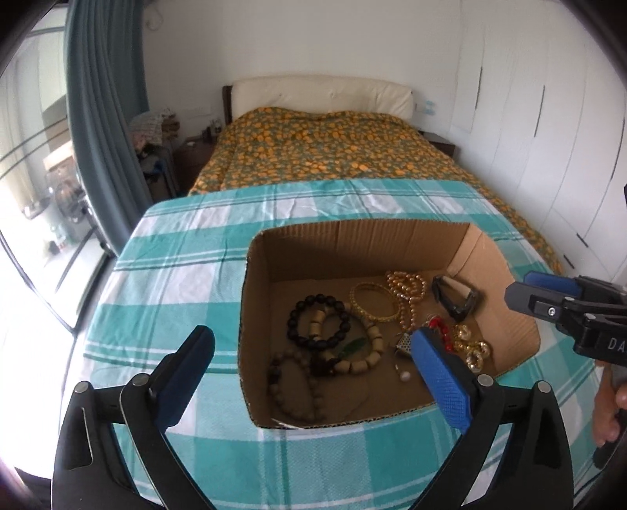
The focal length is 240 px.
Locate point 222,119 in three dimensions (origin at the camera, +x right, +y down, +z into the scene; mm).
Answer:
(-812, -1285, 1848)

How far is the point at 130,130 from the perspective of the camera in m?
1.364

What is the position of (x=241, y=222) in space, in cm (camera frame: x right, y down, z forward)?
(-12.7, -6.9, 42.8)

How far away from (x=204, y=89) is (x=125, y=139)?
93.2 centimetres

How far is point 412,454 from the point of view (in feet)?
0.538

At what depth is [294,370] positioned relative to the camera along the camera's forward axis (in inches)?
9.06

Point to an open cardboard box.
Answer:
(258, 297)

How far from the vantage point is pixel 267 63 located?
61.07 inches

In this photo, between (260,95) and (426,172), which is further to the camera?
(260,95)

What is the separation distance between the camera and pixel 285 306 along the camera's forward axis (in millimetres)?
289

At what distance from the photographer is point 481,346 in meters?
0.232

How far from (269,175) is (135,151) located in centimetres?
114.1

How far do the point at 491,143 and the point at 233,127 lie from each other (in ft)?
7.571

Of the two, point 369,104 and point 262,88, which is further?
point 369,104

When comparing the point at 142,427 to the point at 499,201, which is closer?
the point at 142,427

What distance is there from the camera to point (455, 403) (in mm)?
62

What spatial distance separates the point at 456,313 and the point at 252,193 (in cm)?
45.1

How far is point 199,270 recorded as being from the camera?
0.340m
